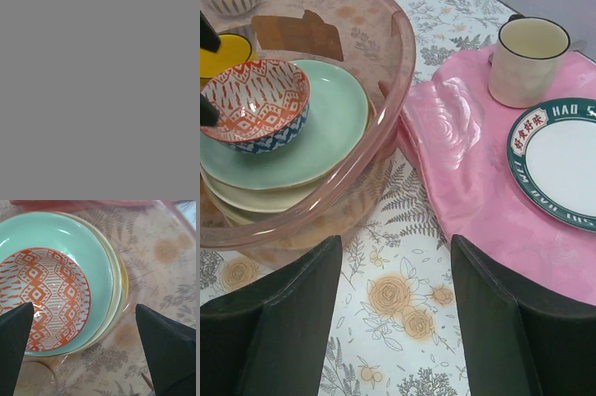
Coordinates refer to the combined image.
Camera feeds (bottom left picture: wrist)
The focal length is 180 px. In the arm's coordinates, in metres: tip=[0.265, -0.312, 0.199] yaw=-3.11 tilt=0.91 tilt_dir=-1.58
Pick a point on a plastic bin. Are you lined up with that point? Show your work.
Plastic bin: pixel (193, 266)
Where the gripper would land if lowered straight down: (81, 303)
Error right in the image: about 0.207 m
Error up in the image: about 0.062 m
Image right, in the arm's axes = (cos(yaw), sin(yaw)) = (cos(-3.11), sin(-3.11)) = (-1.000, -0.032)
Image up, in the arm's axes = (-sin(yaw), cos(yaw)) = (0.032, -1.000)
Move = error right * image right + error up * image up = 0.207 * (-1.000, -0.032) + 0.062 * (0.032, -1.000) = (-0.205, -0.069) m
Target = tip + move = (0.265, -0.312) + (-0.205, -0.069) = (0.060, -0.381) m
Length of the move = sqrt((-0.205)^2 + (-0.069)^2) = 0.216 m
Lined up (within 0.02 m)? 0.216 >= 0.02, so no
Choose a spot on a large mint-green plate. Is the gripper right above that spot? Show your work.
Large mint-green plate: pixel (80, 243)
Where the gripper would land if lowered straight down: (81, 303)
Error right in the image: about -0.001 m
Error up in the image: about 0.080 m
Image right, in the arm's axes = (cos(yaw), sin(yaw)) = (cos(-3.11), sin(-3.11)) = (-1.000, -0.032)
Image up, in the arm's axes = (-sin(yaw), cos(yaw)) = (0.032, -1.000)
Move = error right * image right + error up * image up = -0.001 * (-1.000, -0.032) + 0.080 * (0.032, -1.000) = (0.004, -0.080) m
Target = tip + move = (0.265, -0.312) + (0.004, -0.080) = (0.269, -0.392) m
Length of the move = sqrt(0.004^2 + (-0.080)^2) = 0.080 m
Lined up (within 0.02 m)? 0.080 >= 0.02, so no
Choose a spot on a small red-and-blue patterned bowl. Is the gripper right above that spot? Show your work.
Small red-and-blue patterned bowl: pixel (38, 301)
Where the gripper would land if lowered straight down: (81, 303)
Error right in the image: about -0.058 m
Error up in the image: about 0.000 m
Image right, in the arm's axes = (cos(yaw), sin(yaw)) = (cos(-3.11), sin(-3.11)) = (-1.000, -0.032)
Image up, in the arm's axes = (-sin(yaw), cos(yaw)) = (0.032, -1.000)
Move = error right * image right + error up * image up = -0.058 * (-1.000, -0.032) + 0.000 * (0.032, -1.000) = (0.058, 0.002) m
Target = tip + move = (0.265, -0.312) + (0.058, 0.002) = (0.323, -0.310) m
Length of the move = sqrt(0.058^2 + 0.002^2) = 0.058 m
Lined up (within 0.02 m)? 0.058 >= 0.02, so no
